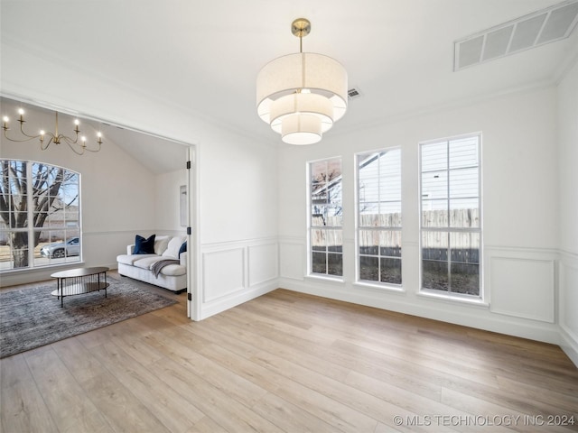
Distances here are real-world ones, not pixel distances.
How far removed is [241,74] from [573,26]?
263cm

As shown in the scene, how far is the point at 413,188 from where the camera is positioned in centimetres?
322

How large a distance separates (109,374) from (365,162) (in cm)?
385

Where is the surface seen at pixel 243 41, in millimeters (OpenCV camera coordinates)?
(-360, -1387, 1875)

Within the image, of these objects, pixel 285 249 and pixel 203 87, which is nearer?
pixel 203 87

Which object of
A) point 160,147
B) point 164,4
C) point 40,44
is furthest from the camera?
point 160,147

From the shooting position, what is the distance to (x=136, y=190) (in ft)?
22.3

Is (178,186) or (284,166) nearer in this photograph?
(284,166)

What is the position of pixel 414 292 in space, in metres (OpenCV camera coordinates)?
(1.70, 1.03, 3.20)

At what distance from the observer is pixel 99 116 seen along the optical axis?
2.29m

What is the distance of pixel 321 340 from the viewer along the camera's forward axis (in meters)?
2.59

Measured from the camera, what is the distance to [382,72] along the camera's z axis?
2.29 meters

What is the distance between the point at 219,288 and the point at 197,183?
1.51 metres

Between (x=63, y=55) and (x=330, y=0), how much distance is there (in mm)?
2222

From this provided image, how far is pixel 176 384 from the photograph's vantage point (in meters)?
1.92

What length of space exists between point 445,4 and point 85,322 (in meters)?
4.81

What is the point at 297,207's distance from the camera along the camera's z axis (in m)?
4.30

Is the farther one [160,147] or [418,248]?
[160,147]

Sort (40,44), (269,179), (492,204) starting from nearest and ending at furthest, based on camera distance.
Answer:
1. (40,44)
2. (492,204)
3. (269,179)

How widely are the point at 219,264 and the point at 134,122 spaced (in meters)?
2.03

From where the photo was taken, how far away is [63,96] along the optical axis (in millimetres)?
2084

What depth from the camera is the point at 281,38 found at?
6.06ft

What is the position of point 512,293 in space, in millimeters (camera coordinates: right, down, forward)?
(2506, 866, 2662)
